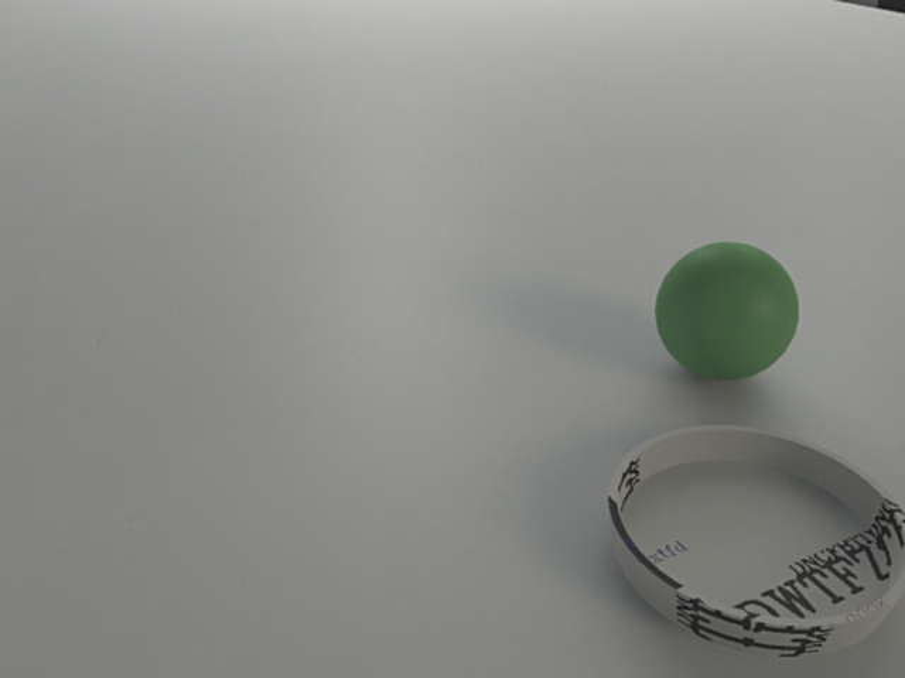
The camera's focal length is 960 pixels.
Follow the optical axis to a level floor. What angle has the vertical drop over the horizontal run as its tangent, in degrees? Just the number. 31
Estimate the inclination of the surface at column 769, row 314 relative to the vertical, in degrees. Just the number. 26
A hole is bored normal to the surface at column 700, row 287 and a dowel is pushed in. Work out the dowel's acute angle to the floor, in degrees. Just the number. 40
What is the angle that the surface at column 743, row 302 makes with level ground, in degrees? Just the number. 54
